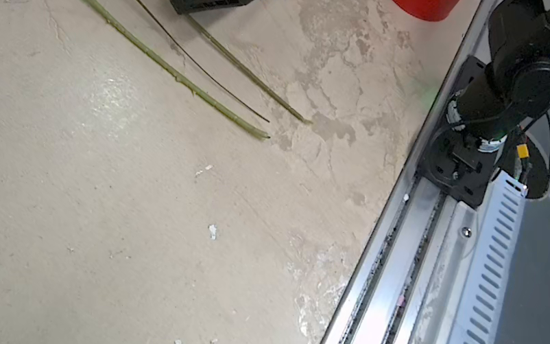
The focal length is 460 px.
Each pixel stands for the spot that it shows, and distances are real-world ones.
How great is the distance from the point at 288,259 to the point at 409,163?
0.17 m

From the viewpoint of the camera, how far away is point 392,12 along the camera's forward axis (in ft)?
1.82

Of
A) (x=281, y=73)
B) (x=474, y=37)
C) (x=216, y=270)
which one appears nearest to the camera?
(x=216, y=270)

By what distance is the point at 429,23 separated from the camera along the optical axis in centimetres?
56.7

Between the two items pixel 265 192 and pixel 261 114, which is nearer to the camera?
pixel 265 192

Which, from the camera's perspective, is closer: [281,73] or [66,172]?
[66,172]

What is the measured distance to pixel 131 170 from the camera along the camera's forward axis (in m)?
0.36

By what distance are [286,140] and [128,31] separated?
6.60 inches

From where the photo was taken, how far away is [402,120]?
473mm

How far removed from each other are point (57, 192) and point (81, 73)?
0.10m

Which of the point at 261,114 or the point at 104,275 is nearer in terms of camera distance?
the point at 104,275

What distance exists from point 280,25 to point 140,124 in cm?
18.9

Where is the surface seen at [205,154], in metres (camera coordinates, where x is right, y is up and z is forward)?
(-0.057, 0.015, 0.383)

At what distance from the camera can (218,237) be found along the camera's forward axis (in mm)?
353

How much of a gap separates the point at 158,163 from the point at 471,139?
31.2cm

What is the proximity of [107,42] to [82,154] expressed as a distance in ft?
0.35

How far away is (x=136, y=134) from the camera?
14.65 inches

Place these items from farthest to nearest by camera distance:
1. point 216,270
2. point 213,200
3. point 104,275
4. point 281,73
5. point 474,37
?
point 474,37, point 281,73, point 213,200, point 216,270, point 104,275

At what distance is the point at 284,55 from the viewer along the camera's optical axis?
1.517 feet

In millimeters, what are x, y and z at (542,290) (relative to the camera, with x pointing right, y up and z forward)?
(251, -103, 424)

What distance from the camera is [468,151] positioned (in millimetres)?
457

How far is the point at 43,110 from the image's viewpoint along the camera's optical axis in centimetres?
35.7

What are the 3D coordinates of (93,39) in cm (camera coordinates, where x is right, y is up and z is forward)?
(-15.5, 10.8, 40.1)
